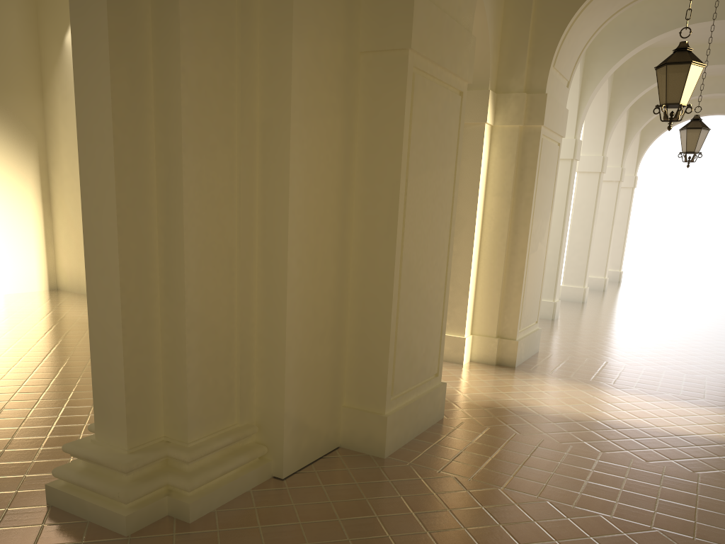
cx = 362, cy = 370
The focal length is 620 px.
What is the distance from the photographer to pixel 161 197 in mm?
4356

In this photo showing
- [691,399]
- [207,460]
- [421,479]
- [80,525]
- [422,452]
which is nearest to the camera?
[80,525]

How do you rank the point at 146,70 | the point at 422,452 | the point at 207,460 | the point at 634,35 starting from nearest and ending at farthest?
the point at 146,70 → the point at 207,460 → the point at 422,452 → the point at 634,35

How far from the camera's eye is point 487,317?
9.75 meters

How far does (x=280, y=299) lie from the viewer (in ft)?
16.3

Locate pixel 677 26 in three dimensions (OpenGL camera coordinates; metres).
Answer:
(6.20, 6.78, -12.22)

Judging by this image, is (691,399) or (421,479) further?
(691,399)

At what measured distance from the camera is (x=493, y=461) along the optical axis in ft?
19.7

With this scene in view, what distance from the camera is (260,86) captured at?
467cm

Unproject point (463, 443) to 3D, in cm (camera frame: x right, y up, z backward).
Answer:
(104, -75, -641)

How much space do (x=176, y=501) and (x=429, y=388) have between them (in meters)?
3.14

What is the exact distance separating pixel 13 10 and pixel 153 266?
1238cm

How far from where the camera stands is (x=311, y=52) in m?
4.68

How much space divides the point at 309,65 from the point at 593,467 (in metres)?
4.37

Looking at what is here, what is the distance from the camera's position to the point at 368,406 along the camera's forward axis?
5943 millimetres

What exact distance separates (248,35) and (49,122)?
38.4ft

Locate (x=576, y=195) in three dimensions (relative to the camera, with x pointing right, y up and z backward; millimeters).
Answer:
(5964, 4874, -17266)

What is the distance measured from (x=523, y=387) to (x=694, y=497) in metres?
3.37

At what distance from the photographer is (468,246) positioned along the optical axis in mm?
9369

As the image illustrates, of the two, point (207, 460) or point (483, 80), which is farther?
point (483, 80)

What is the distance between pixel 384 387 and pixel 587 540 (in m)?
2.20

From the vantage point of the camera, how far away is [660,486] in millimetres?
5637

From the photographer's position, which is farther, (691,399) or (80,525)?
(691,399)
